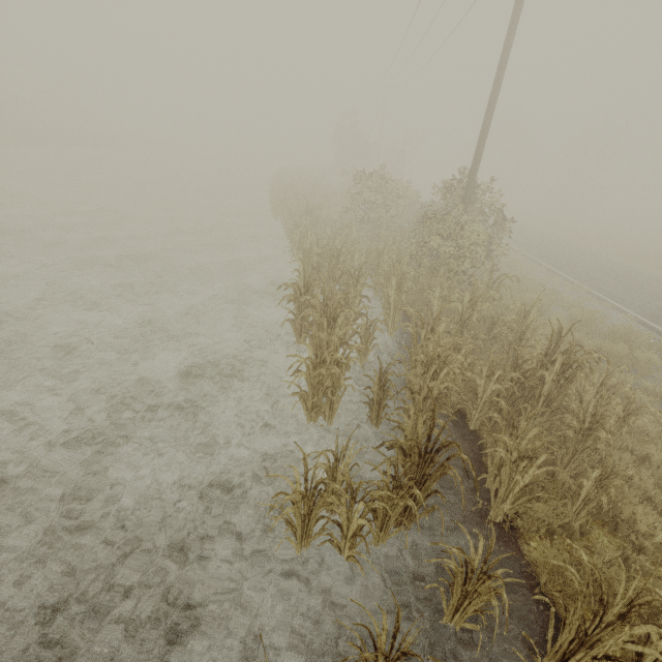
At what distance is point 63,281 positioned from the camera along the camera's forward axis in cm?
893

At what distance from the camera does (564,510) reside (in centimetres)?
421

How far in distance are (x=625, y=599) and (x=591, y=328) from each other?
8.96 meters

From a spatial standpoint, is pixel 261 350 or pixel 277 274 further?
pixel 277 274

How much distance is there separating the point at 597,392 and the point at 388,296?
177 inches

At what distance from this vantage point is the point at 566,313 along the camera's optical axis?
11172 millimetres

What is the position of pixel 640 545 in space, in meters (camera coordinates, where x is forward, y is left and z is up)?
(4.12, -3.85, -2.67)

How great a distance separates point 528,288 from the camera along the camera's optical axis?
1198cm

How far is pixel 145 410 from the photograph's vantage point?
538 centimetres

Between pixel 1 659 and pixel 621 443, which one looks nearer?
pixel 1 659

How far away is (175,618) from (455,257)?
9862 millimetres

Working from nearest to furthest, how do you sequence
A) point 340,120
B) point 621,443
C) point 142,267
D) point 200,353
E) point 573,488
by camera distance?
point 573,488 < point 621,443 < point 200,353 < point 142,267 < point 340,120

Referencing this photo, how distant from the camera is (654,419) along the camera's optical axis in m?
6.37

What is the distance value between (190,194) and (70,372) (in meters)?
21.5

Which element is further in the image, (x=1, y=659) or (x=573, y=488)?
(x=573, y=488)

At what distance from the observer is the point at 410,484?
361 centimetres

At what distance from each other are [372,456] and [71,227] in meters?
15.0

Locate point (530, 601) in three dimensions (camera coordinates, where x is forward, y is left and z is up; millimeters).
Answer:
(3582, -2155, -2927)

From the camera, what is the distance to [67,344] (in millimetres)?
6574

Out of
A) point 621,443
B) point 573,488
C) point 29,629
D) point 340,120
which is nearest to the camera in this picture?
point 29,629

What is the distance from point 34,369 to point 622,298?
718 inches
